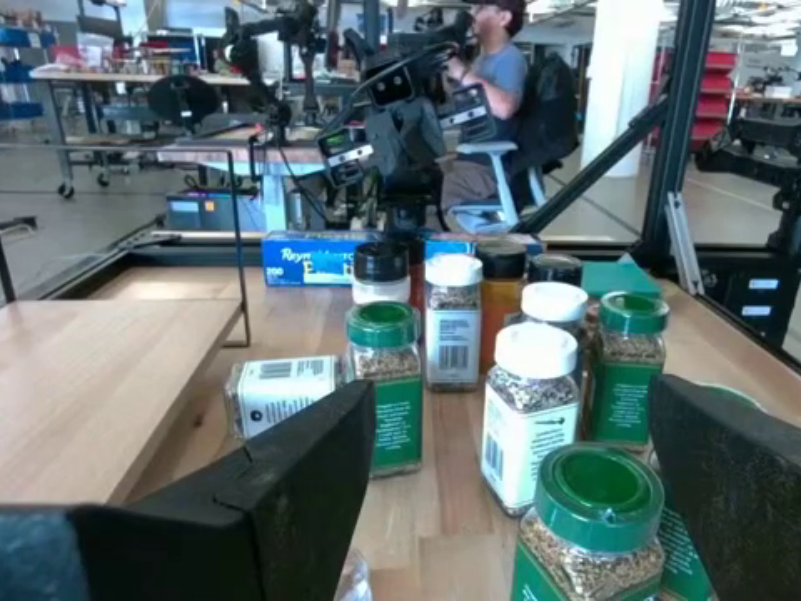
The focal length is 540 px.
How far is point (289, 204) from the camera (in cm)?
226.0
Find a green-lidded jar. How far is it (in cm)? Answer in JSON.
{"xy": [381, 323], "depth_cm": 31.7}
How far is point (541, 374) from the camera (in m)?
0.28
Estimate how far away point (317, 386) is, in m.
0.38
